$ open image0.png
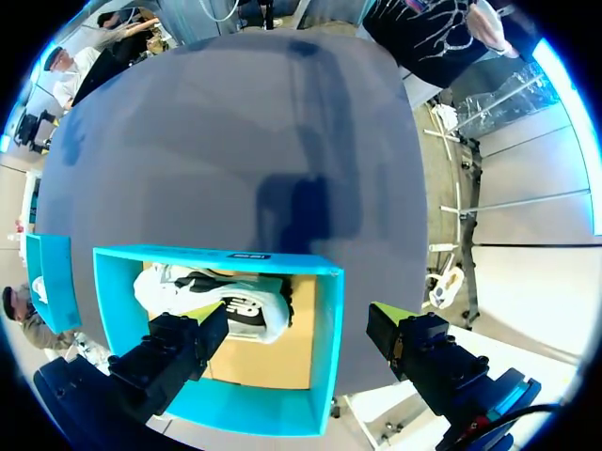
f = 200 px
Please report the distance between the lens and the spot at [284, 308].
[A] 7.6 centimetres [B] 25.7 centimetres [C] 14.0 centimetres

[B]

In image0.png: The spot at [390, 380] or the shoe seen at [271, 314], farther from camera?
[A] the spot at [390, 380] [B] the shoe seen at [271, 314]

[A]

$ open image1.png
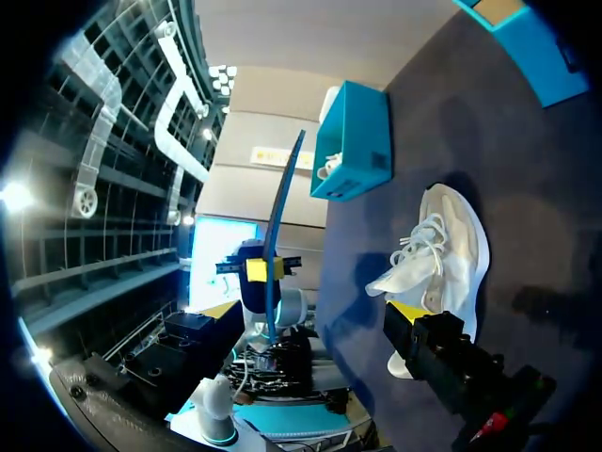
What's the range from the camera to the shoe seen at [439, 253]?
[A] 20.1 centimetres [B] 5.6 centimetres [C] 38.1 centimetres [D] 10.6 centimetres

[A]

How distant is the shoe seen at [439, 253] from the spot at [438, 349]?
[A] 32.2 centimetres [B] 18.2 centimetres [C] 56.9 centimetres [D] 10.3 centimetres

[B]

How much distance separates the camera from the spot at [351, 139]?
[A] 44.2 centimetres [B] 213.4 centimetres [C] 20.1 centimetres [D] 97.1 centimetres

[A]

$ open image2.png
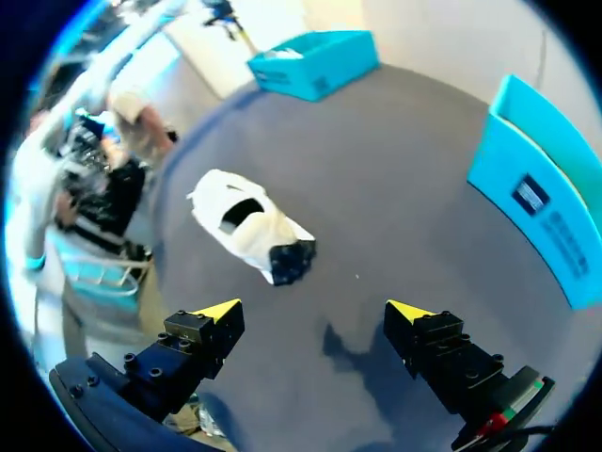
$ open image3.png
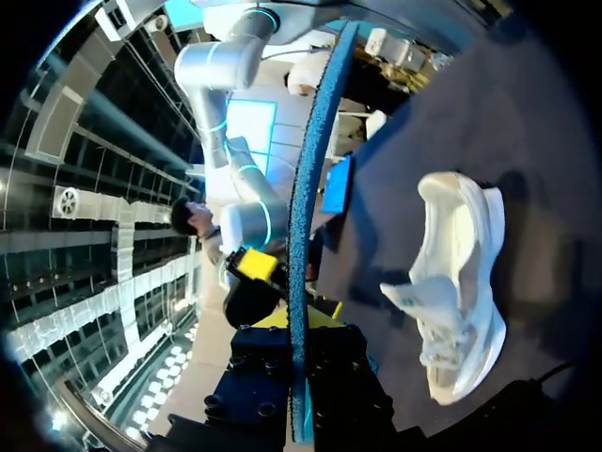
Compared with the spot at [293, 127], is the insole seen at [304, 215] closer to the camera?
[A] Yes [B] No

[A]

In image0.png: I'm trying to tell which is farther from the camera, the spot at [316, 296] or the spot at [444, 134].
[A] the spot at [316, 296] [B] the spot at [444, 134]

[B]

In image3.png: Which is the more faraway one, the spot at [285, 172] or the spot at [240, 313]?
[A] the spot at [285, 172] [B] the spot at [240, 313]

[A]

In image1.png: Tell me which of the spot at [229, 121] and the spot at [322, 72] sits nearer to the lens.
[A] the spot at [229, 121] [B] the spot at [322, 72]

[B]

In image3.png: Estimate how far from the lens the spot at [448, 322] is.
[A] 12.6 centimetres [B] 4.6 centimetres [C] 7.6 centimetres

[A]

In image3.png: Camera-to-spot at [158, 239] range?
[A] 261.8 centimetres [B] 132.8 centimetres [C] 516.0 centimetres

[C]

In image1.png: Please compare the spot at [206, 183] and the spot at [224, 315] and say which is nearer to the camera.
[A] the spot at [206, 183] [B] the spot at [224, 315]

[B]

